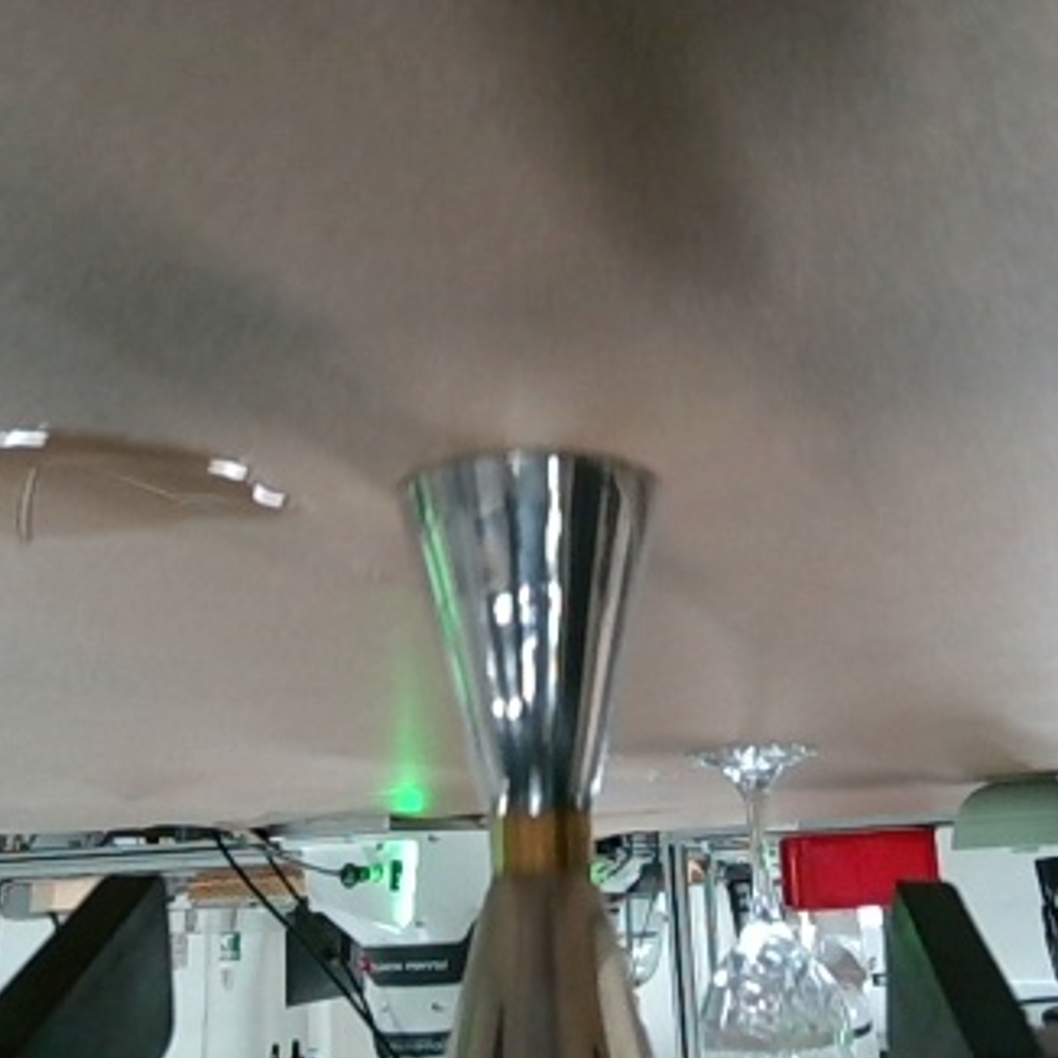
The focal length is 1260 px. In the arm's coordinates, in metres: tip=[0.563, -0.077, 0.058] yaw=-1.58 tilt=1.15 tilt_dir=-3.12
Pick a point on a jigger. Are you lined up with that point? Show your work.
Jigger: at (527, 761)
Going straight down, the gripper lands at: (528, 956)
Error right in the picture ≈ 0.001 m
Error up in the picture ≈ -0.006 m, after correcting for the viewing angle (in raw pixels, the point is above the landing spot)
Picture right, in the arm's axes = (cos(yaw), sin(yaw)) = (cos(-1.58), sin(-1.58)) = (-0.009, -1.000)
Picture up, in the arm's axes = (-sin(yaw), cos(yaw)) = (1.000, -0.009)
Move = error right × picture right + error up × picture up = 0.001 × (-0.009, -1.000) + (-0.006) × (1.000, -0.009) = (-0.006, -0.001) m
Goal = tip + move = (0.563, -0.077) + (-0.006, -0.001) = (0.557, -0.078) m
Distance to move = √((-0.006)² + (-0.001)²) = 0.006 m
Lined up (within 0.02 m)? 0.006 < 0.02, so yes
